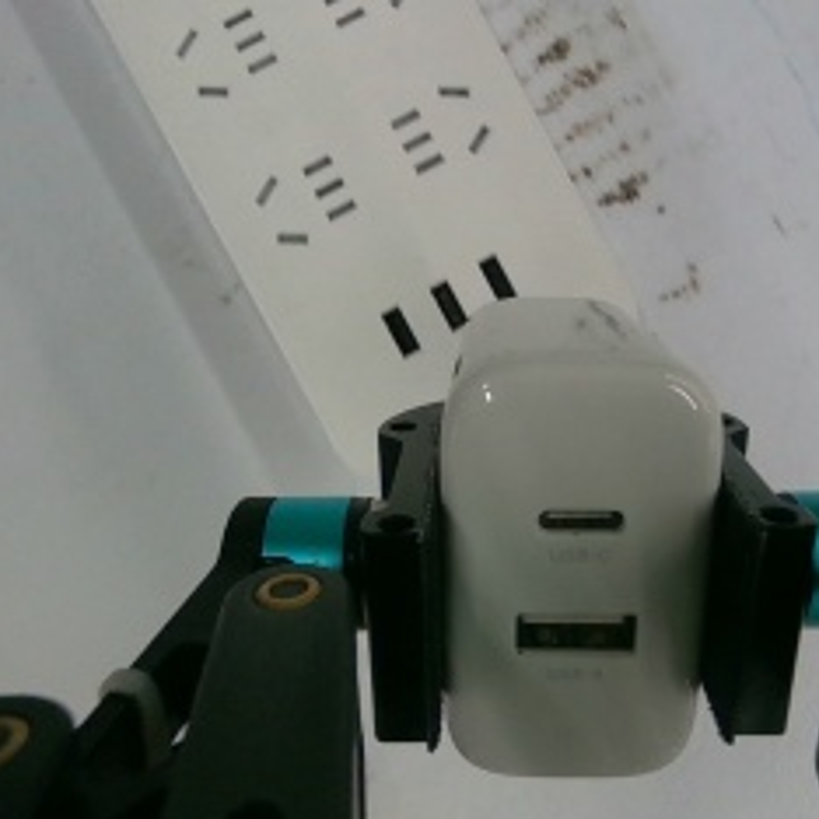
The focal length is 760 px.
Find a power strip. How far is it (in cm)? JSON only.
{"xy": [344, 117], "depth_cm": 19.1}
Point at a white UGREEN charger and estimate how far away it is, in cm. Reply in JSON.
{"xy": [582, 428], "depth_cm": 8.2}
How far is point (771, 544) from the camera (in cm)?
7.7
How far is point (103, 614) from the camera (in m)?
0.220
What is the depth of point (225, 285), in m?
0.220
